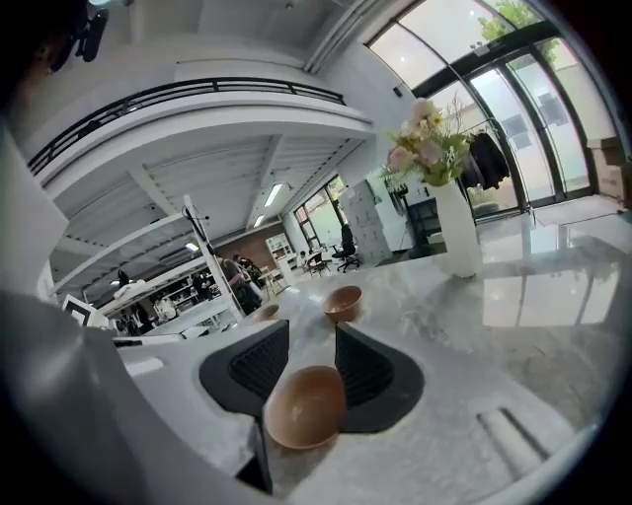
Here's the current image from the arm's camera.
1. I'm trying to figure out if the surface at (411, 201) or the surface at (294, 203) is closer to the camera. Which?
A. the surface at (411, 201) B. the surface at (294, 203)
A. the surface at (411, 201)
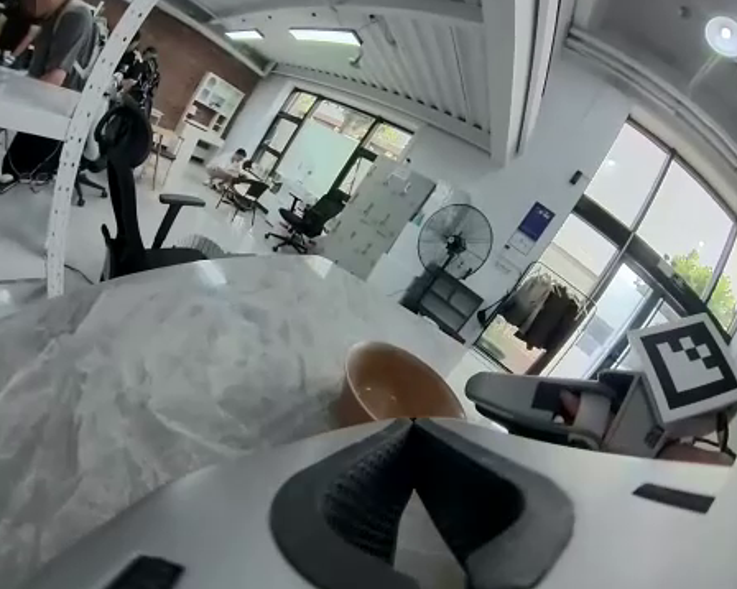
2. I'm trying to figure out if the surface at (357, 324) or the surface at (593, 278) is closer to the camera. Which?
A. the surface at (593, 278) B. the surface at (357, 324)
B. the surface at (357, 324)
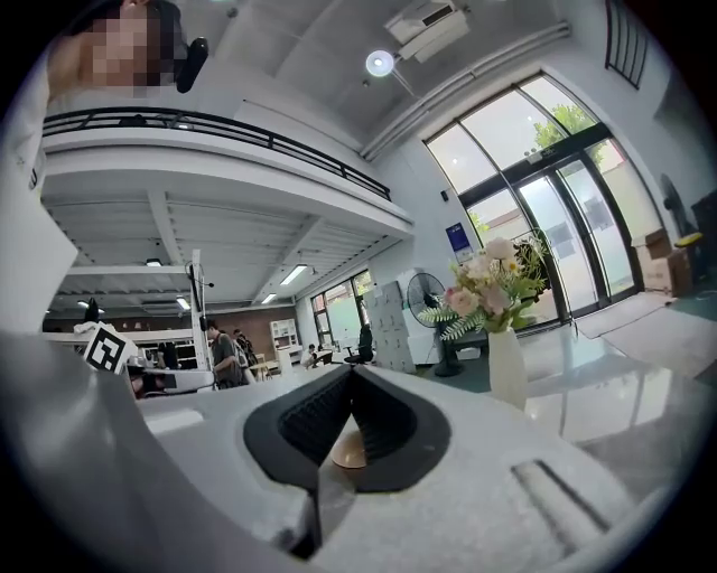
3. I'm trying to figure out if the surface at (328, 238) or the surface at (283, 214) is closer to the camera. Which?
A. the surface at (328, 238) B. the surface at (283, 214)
B. the surface at (283, 214)
